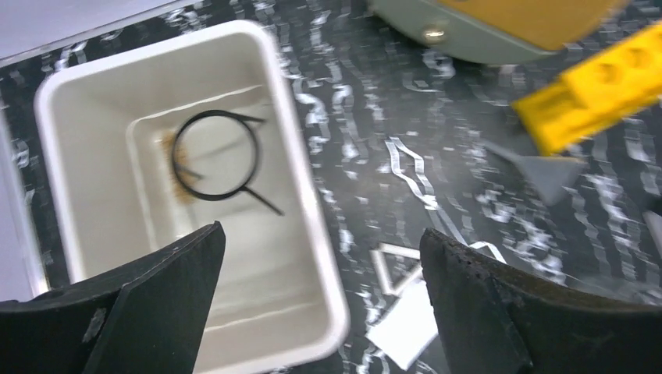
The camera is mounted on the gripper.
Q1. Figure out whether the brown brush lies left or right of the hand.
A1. left

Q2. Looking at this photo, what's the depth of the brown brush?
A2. 0.422 meters

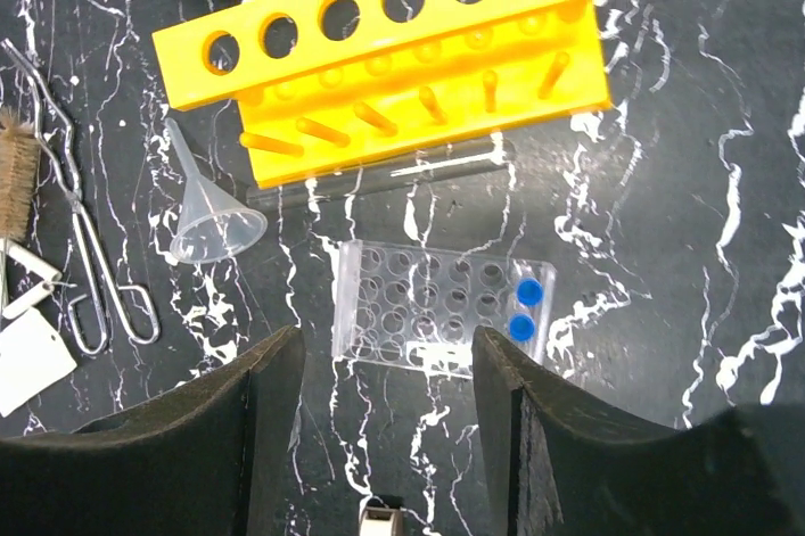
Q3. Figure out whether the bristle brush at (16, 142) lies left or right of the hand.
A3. left

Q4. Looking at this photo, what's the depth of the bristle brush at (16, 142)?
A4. 0.358 meters

